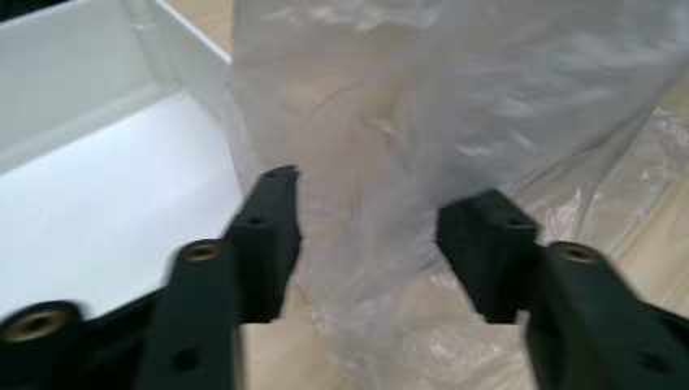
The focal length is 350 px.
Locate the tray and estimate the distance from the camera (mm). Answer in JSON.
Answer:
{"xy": [99, 186], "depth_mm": 254}

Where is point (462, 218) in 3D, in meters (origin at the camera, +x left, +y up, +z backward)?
(-0.031, -0.006, -0.091)

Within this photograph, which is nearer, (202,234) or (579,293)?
(579,293)

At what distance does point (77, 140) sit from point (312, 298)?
238 mm

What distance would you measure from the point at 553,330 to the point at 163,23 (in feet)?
1.001

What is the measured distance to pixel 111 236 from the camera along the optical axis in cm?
23.0

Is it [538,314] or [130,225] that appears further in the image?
[130,225]

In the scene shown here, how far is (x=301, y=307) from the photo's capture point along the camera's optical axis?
20.2cm

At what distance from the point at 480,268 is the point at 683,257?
22.1cm

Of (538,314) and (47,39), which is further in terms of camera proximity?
(47,39)

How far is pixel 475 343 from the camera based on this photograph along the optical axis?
0.186 meters

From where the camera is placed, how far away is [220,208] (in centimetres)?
24.2

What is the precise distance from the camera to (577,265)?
6.8 centimetres

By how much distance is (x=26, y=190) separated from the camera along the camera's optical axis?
0.252 m

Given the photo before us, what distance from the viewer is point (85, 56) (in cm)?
27.0

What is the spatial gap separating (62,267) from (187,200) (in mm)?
83

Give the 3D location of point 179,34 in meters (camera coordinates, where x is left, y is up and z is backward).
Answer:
(0.116, 0.114, -0.249)

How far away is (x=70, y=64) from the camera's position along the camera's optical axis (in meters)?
0.266
